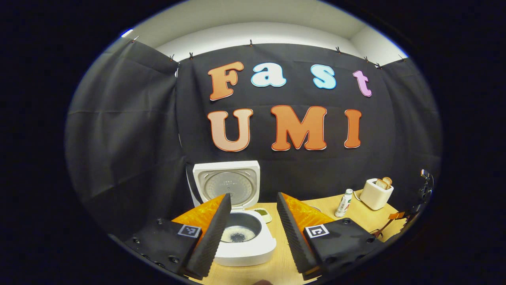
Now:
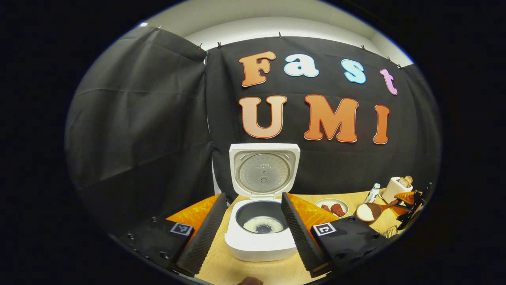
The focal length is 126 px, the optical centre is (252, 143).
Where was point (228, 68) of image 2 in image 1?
[198, 80]
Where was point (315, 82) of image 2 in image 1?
[282, 92]
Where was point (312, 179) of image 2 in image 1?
[282, 187]
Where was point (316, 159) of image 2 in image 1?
[285, 169]
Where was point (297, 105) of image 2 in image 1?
[264, 116]
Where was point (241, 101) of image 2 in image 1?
[209, 115]
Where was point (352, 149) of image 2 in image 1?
[322, 156]
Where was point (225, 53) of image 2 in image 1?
[196, 64]
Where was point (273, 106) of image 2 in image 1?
[240, 119]
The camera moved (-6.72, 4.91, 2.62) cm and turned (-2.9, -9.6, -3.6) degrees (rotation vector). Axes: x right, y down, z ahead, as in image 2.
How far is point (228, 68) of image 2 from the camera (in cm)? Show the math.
Match in image 1: (198, 80)
Lens distortion: too large to triangulate
Depth by eye ≈ 84.8 cm
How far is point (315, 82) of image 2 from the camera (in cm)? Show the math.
Match in image 1: (282, 92)
Lens distortion: too large to triangulate
Depth by eye ≈ 62.1 cm
